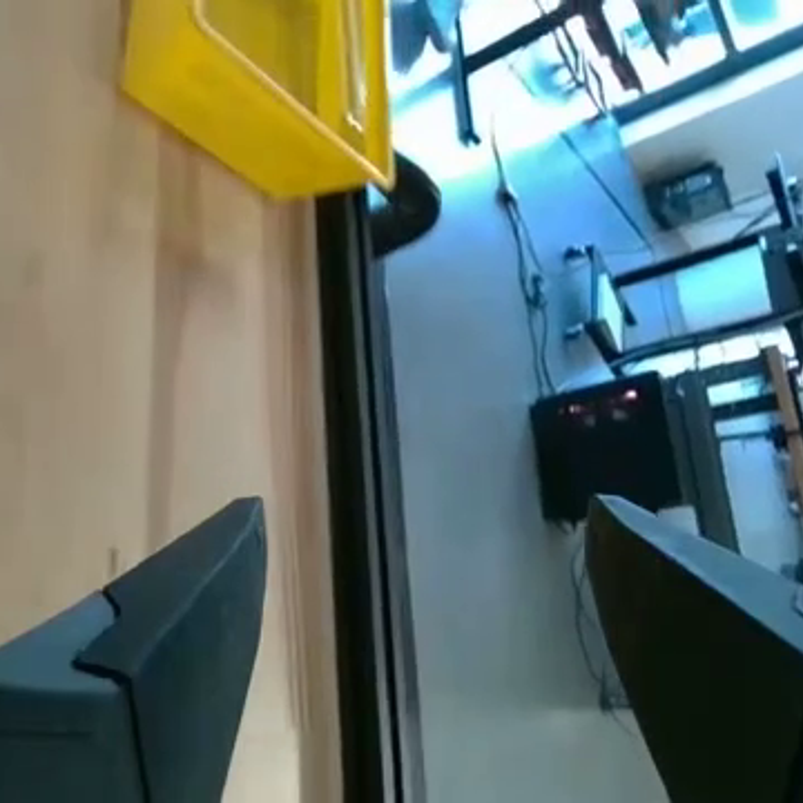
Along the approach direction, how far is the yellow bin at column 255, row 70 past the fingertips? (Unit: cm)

18.4 cm.

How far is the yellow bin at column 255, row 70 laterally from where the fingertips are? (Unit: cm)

Left by 5.0 cm.

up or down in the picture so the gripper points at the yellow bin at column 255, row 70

Up.

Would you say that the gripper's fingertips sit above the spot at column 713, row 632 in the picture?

Yes.

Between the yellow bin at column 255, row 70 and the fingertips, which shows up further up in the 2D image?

The yellow bin at column 255, row 70.

